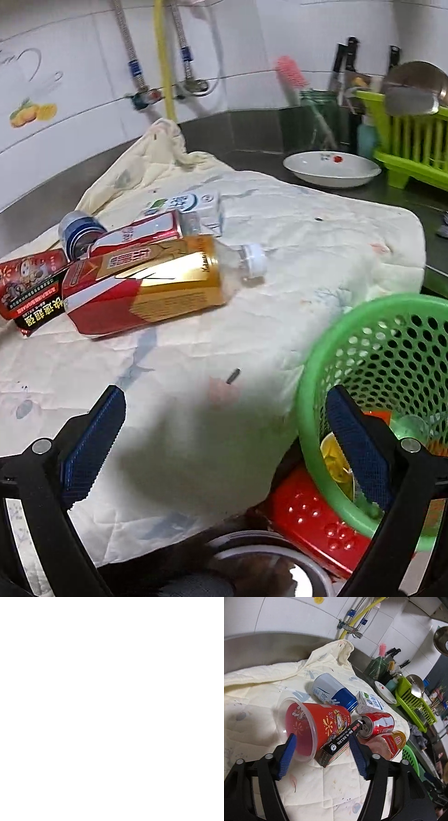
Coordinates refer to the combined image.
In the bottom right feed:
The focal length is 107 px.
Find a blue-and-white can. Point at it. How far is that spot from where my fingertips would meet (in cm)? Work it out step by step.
Where the fingertips would meet: at (322, 735), depth ≈ 13.1 cm
Blue-and-white can: at (332, 693), depth ≈ 22.7 cm
Ahead = object depth − fingertip depth = 22.7 − 13.1 = 9.6 cm
Right of the fingertips ≈ 2.2 cm
Down from the fingertips ≈ -6.7 cm
Distance = √(ahead² + right² + down²) = √(9.6² + 2.2² + (-6.7)²) = 11.9 cm
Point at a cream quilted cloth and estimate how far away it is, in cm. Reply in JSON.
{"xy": [236, 703], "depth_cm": 15.8}
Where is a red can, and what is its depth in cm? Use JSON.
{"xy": [377, 724], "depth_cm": 20.9}
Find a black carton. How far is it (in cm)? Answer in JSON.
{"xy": [339, 745], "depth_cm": 15.3}
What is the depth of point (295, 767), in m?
0.143
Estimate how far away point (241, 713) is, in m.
0.155
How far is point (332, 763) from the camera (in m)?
0.173
